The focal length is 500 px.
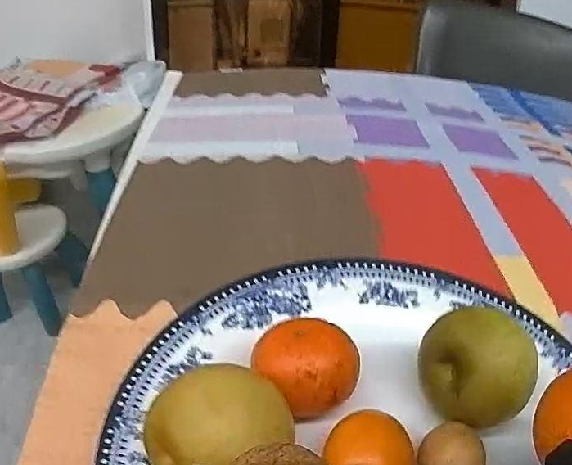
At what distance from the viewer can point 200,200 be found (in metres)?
0.324

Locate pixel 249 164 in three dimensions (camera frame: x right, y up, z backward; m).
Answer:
(-0.026, 0.050, -0.367)

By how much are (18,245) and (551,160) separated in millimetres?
1088

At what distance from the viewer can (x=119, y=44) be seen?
140.1 cm

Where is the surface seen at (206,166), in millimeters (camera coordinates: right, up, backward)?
(-57, 49, -365)

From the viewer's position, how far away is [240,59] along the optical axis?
1273 millimetres

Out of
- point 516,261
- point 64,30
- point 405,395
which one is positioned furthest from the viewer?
point 64,30

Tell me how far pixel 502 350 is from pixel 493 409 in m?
0.022

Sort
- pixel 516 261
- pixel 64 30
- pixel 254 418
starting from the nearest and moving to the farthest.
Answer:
pixel 254 418
pixel 516 261
pixel 64 30

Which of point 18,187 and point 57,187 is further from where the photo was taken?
point 57,187

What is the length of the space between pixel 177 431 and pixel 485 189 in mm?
303

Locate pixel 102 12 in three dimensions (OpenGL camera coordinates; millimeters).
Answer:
(-524, 683, -1336)

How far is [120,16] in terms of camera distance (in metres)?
1.352

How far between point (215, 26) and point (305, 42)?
230 millimetres

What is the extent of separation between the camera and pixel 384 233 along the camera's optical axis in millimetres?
298

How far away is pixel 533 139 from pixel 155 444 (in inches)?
18.37

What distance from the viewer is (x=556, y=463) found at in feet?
0.365

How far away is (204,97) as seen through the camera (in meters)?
0.495

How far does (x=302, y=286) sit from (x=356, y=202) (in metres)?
0.108

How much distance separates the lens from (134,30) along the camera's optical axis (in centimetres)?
138.3

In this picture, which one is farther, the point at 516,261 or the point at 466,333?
the point at 516,261

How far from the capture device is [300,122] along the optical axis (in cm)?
44.0

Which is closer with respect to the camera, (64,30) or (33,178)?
(33,178)
